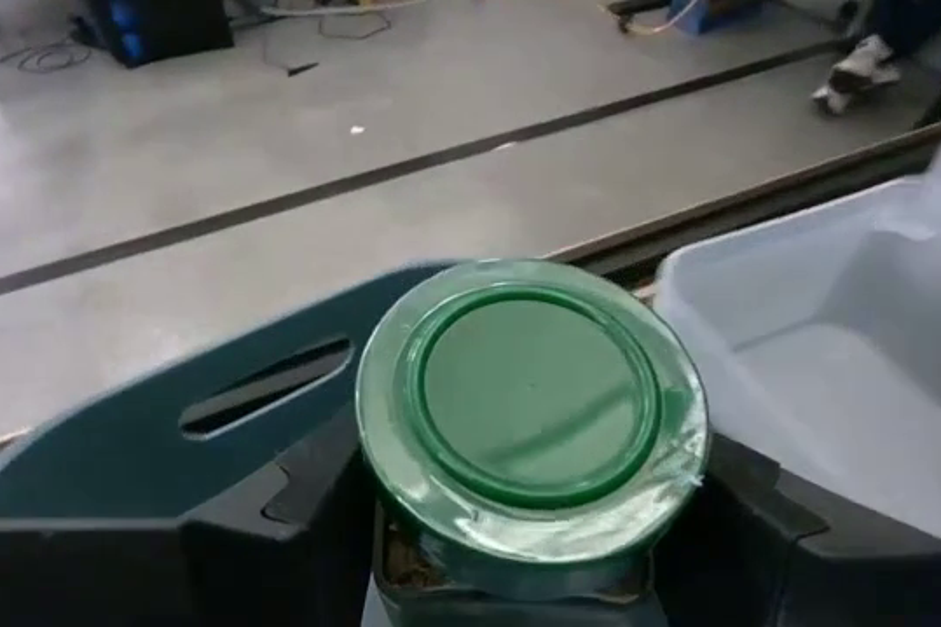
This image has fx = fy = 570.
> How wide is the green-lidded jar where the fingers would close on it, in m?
0.046
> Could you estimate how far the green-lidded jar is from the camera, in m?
0.074
